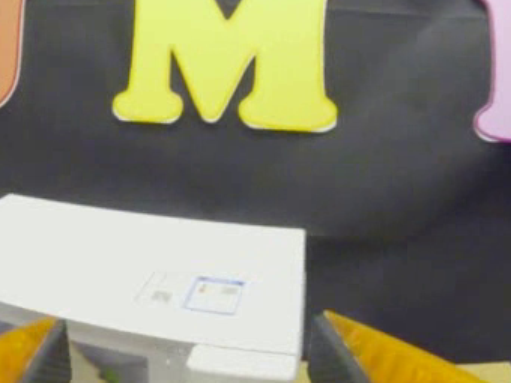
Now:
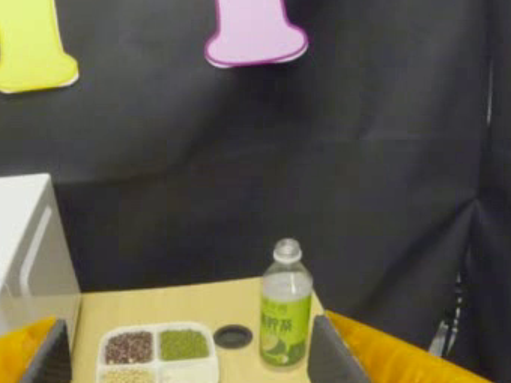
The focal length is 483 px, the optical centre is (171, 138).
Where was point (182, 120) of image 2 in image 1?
[433, 190]
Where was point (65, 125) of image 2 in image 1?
[305, 172]
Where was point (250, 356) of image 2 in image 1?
out of view
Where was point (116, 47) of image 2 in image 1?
[381, 100]
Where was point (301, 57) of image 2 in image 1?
out of view
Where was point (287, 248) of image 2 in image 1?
out of view
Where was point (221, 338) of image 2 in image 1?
out of view
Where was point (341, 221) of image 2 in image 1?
out of view
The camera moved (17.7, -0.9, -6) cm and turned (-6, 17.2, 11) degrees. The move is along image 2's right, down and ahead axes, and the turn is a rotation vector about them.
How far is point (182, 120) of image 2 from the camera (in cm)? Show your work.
Match in image 1: (433, 190)
Lens distortion: too large to triangulate
Depth ≈ 80.4 cm
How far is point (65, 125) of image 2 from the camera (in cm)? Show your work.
Match in image 1: (305, 172)
Lens distortion: too large to triangulate
Depth ≈ 81.4 cm
